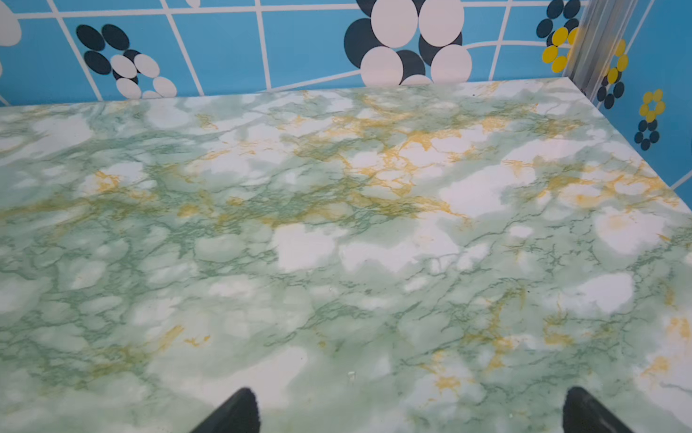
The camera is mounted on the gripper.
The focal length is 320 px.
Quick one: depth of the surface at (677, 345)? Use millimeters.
147 millimeters.
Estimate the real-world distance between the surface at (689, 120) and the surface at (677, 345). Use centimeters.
23.6 centimeters.
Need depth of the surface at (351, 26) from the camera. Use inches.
15.0 inches.
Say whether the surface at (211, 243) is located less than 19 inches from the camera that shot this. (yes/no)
Yes.
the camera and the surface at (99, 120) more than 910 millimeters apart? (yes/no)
No.
